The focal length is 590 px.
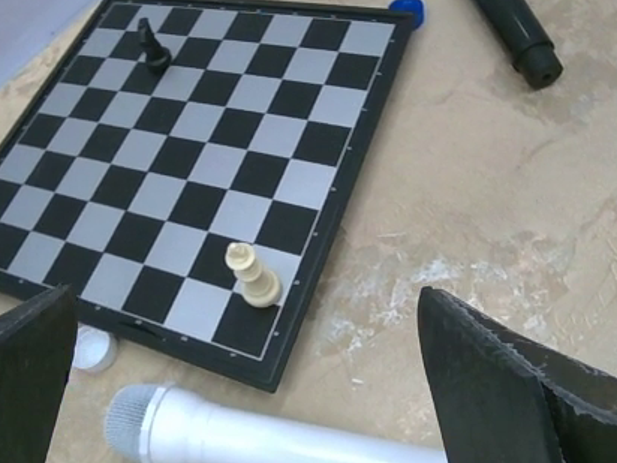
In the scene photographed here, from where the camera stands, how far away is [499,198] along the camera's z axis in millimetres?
395

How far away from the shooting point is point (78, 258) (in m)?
0.415

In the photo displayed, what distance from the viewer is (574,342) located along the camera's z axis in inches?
13.46

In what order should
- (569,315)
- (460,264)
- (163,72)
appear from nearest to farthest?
1. (569,315)
2. (460,264)
3. (163,72)

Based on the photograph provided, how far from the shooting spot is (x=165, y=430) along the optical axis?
0.318 m

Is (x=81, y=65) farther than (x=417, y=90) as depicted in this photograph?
Yes

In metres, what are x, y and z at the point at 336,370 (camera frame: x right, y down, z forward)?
(0.016, 0.084, 0.361)

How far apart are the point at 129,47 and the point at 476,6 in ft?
0.994

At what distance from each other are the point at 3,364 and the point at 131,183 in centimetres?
34.7

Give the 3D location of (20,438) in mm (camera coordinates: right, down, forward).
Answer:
(-57, 41, 113)

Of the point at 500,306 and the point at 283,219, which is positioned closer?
the point at 500,306

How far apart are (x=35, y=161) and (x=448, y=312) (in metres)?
0.438

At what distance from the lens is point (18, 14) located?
0.572 metres

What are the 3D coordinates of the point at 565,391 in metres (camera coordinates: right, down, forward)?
(0.036, 0.022, 0.084)

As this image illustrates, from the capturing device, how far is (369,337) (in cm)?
36.7

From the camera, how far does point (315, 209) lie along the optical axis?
0.395 meters

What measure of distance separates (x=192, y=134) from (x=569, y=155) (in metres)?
0.272

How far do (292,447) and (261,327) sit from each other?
77 mm

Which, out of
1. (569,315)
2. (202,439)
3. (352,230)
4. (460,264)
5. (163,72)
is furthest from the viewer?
(163,72)

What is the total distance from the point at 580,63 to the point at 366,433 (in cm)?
30.7

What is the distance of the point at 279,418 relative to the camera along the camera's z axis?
0.329 meters

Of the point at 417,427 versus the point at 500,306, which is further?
the point at 500,306

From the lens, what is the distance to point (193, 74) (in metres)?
0.482
